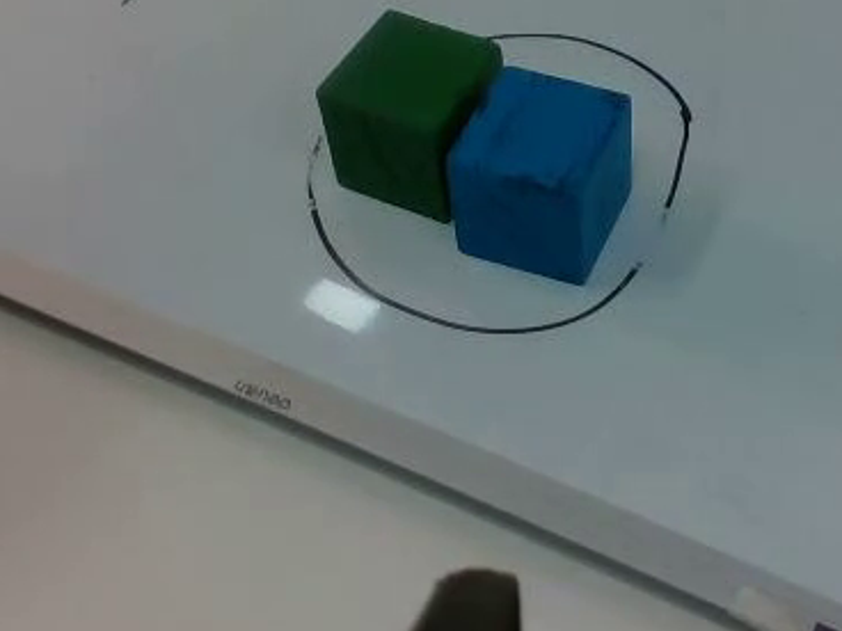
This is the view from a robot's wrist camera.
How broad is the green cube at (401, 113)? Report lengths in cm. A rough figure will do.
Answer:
Roughly 5 centimetres
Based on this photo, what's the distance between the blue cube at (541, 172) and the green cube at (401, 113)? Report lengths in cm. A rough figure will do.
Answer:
Roughly 6 centimetres
